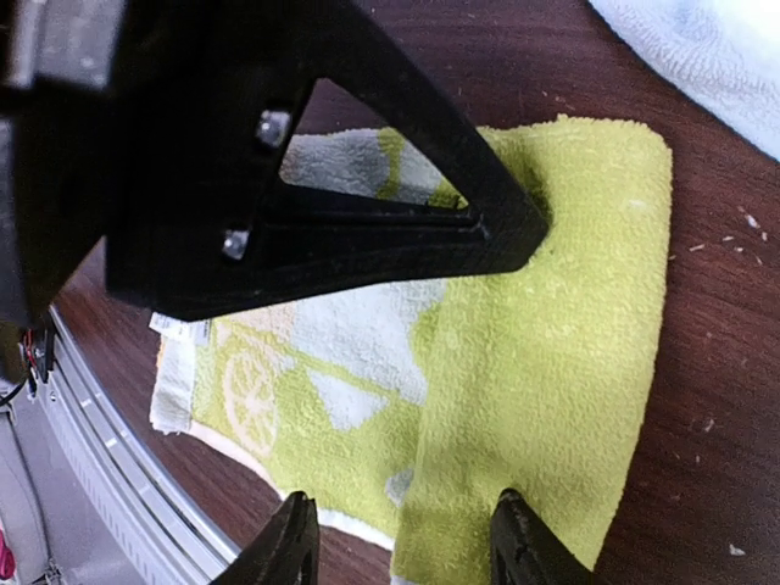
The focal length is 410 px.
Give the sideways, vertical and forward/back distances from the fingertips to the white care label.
Left 0.078 m, up 0.011 m, forward 0.067 m
